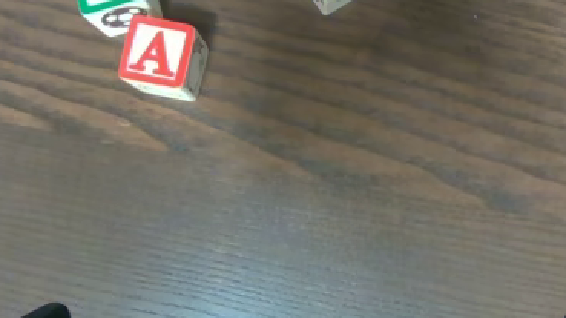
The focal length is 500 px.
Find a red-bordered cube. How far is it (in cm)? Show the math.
Position in the image: (166, 51)
Opposite edges: (125, 49), (204, 66)
Size in pixels = √((204 − 125)² + (66 − 49)²) = 81 px
Actual size ≈ 3.7 cm
Depth = focal length × actual size / size in pixels = 500 × 3.7 / 81 = 22.8 cm
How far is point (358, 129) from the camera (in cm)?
25.2
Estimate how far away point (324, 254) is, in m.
0.247
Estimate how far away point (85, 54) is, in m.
0.255
